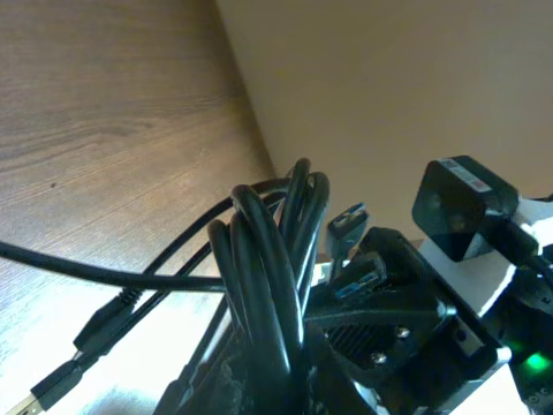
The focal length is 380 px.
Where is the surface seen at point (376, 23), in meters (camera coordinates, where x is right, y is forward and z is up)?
(0.194, 0.718, 0.357)

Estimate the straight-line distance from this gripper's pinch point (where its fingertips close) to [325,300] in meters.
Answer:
0.084

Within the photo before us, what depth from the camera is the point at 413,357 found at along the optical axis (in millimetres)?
196

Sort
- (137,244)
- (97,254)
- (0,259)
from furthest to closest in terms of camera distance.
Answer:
(137,244) → (97,254) → (0,259)

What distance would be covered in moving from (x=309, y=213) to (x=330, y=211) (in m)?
0.785

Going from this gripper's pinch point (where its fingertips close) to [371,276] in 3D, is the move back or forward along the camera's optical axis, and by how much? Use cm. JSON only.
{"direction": "forward", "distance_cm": 9.5}

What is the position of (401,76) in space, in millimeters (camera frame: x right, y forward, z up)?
(249, 737, 261)

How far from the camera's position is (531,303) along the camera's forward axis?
0.227m

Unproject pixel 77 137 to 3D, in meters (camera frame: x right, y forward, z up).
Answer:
(-0.207, 0.394, 0.073)

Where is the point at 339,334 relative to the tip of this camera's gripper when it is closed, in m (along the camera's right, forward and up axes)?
(0.032, 0.104, -0.034)

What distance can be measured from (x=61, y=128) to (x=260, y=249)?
371 mm

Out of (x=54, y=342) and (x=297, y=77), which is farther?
(x=297, y=77)

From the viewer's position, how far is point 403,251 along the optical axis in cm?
21.1

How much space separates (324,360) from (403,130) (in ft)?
2.517

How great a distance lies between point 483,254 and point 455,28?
650 millimetres

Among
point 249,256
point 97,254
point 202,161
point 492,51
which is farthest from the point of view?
point 492,51

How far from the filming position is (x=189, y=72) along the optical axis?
625mm

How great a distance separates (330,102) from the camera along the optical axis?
795mm

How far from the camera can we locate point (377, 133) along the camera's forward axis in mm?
788

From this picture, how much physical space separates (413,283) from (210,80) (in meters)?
0.590

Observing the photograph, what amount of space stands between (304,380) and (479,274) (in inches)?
5.98

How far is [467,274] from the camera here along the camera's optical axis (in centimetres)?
19.6

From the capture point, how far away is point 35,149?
34.8 cm

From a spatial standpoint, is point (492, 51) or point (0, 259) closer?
point (0, 259)

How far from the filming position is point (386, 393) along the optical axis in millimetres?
204

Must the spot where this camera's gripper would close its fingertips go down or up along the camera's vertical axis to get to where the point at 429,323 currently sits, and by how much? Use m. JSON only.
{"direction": "down", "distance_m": 0.023}

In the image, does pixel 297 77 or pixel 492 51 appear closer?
pixel 492 51
